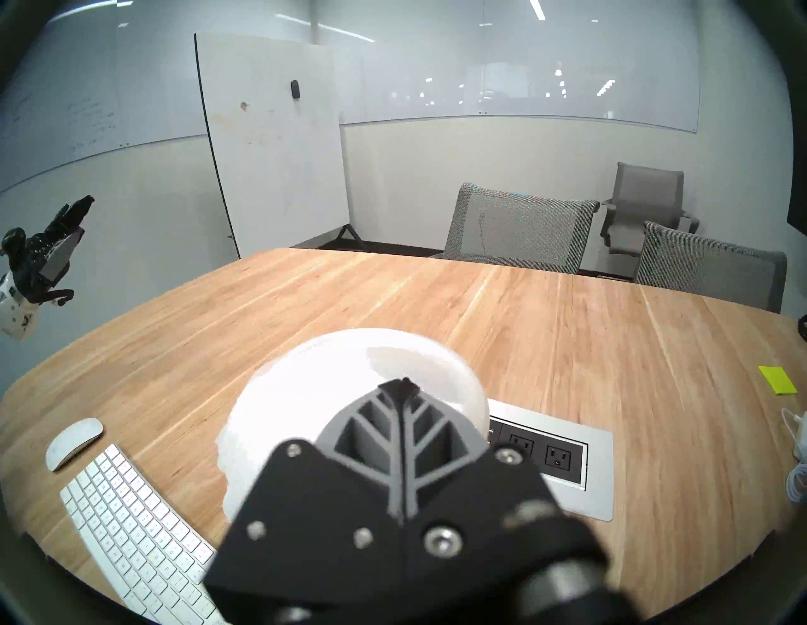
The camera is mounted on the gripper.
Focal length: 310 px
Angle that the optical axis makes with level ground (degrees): 30°
